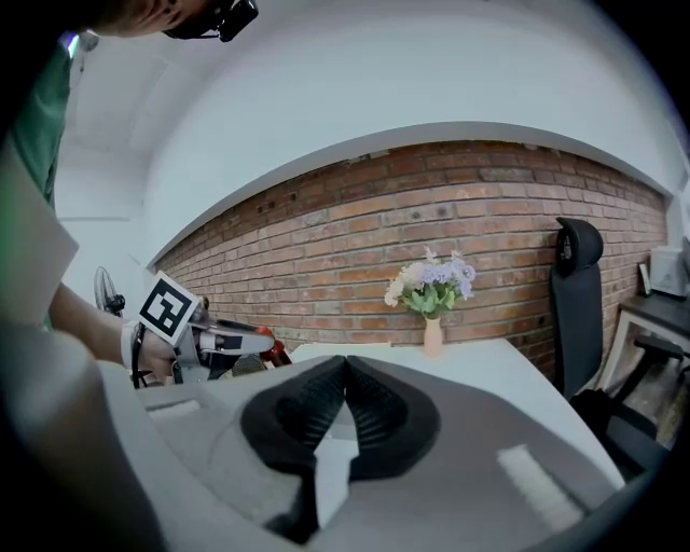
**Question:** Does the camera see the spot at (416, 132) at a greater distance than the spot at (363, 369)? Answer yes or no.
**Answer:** yes

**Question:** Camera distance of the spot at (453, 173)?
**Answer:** 16.7 in

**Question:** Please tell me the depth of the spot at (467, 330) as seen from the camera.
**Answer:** 18.4 in

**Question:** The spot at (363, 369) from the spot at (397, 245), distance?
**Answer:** 19.0 in

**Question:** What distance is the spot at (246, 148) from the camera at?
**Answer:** 19.1 in

